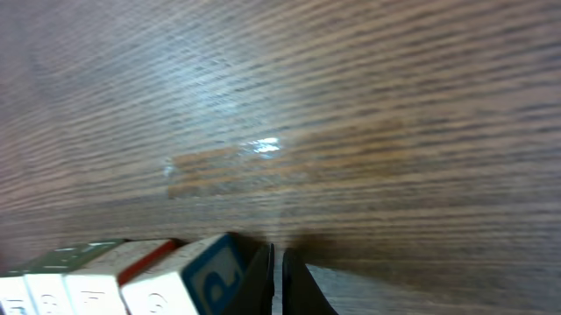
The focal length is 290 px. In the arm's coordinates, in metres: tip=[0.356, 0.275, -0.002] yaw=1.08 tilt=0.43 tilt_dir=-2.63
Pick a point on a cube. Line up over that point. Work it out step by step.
Cube: at (189, 285)
Spot straight below the gripper: (285, 250)
Error right in the image: about -0.022 m
Error up in the image: about -0.004 m
Image right, in the arm's axes = (cos(yaw), sin(yaw)) = (cos(1.08), sin(1.08)) = (0.471, 0.882)
Image up, in the arm's axes = (-sin(yaw), cos(yaw)) = (-0.882, 0.471)
Move = error right * image right + error up * image up = -0.022 * (0.471, 0.882) + (-0.004) * (-0.882, 0.471) = (-0.007, -0.021) m
Goal = tip + move = (0.356, 0.275) + (-0.007, -0.021) = (0.349, 0.254) m
Length of the move = sqrt((-0.007)^2 + (-0.021)^2) = 0.022 m
Lined up before the move (within 0.02 m)? 0.022 >= 0.02, so no
